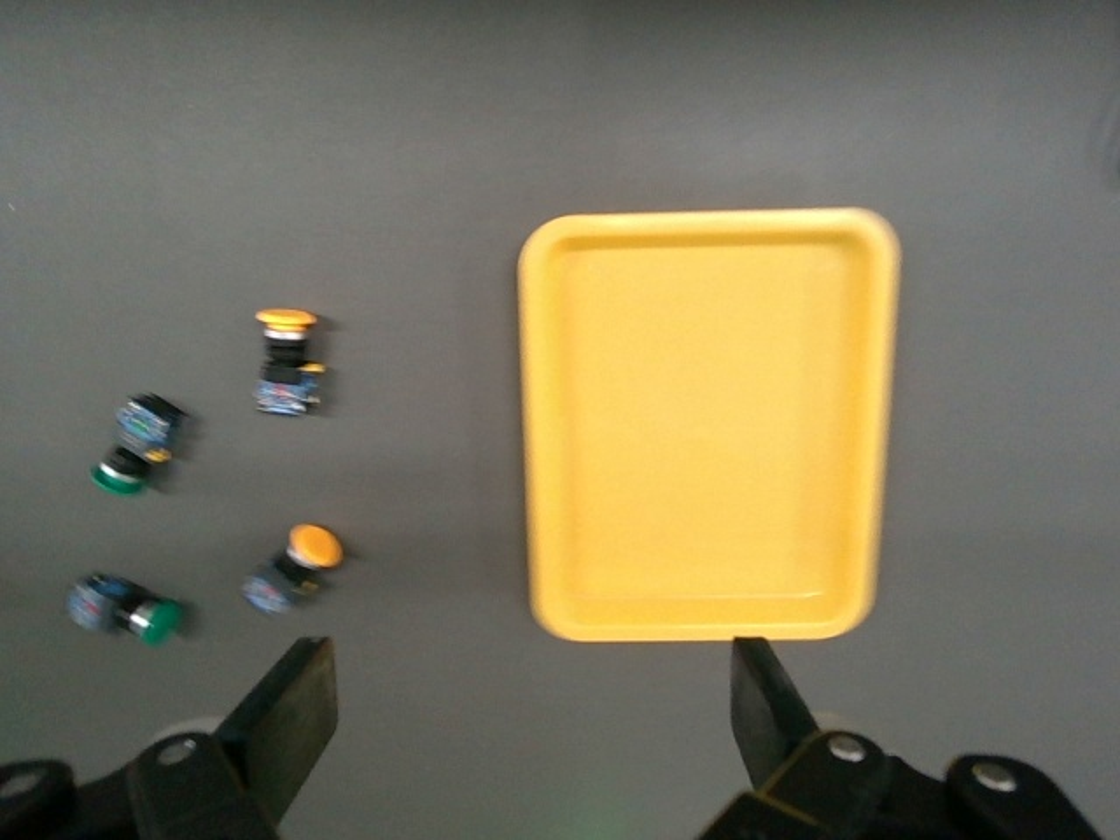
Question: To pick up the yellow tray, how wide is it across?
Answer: About 0.269 metres.

